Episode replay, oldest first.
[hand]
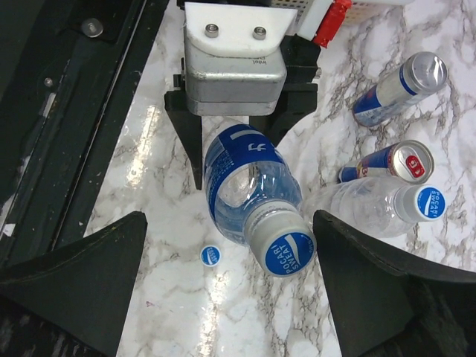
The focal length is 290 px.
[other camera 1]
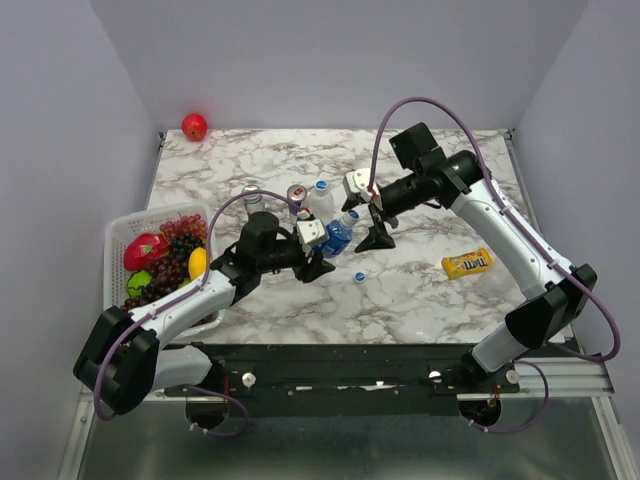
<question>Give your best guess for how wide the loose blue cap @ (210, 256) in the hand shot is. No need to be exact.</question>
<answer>The loose blue cap @ (210, 256) in the hand shot: about 27 mm.</answer>
